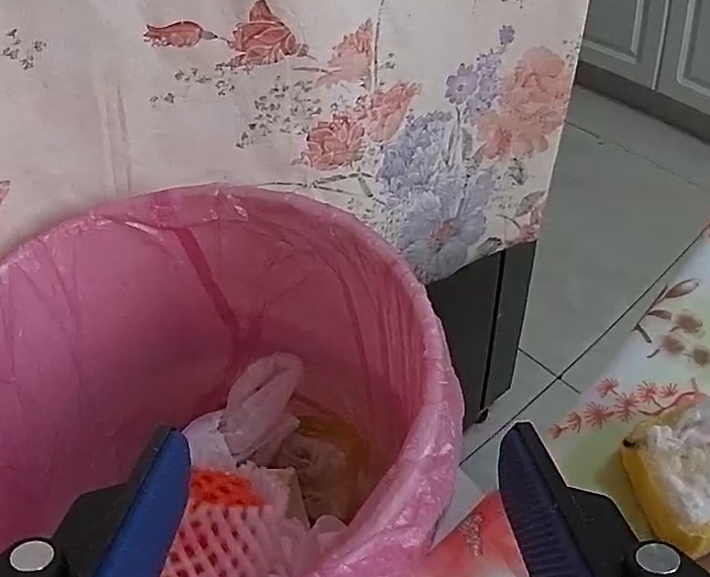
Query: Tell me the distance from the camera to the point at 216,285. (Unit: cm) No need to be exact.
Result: 35
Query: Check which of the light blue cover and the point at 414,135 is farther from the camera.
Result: No light blue cover in view
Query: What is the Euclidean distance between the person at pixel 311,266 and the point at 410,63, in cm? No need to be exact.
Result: Person not visible
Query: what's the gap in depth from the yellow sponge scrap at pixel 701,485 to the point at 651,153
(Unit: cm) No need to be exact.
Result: 133
